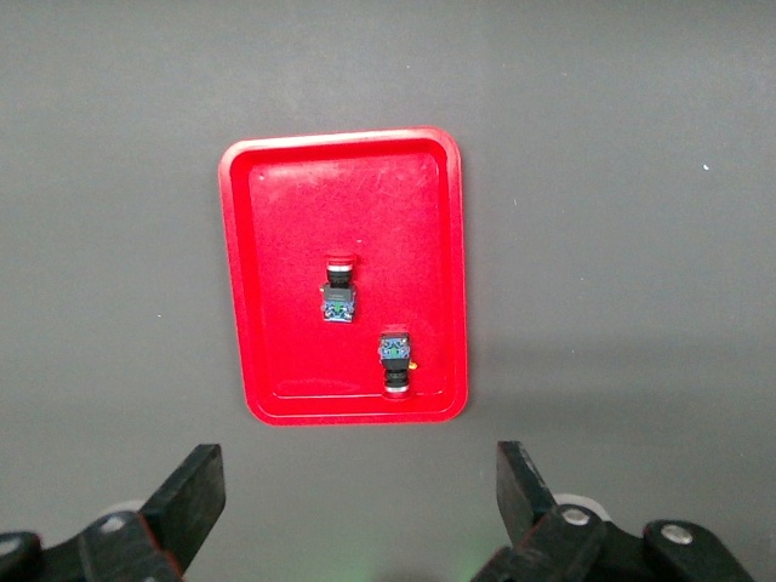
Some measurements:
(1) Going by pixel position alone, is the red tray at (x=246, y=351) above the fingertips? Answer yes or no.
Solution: Yes.
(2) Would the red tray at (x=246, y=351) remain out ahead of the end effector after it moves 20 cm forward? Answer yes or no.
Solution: yes
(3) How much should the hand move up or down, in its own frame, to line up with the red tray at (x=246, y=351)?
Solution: Go 3.9 cm down.
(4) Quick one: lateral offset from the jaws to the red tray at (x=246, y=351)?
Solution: Maybe 16.5 cm to the left.
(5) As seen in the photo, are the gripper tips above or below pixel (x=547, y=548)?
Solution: The gripper tips appear above pixel (x=547, y=548) in the photo.
